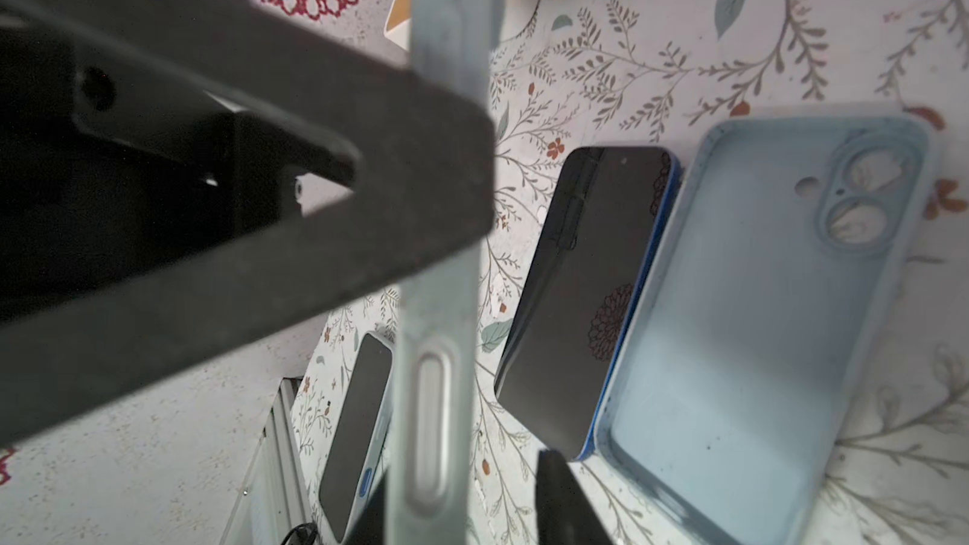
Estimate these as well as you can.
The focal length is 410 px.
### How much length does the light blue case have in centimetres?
15.3 centimeters

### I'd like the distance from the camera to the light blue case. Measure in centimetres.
15.1 centimeters

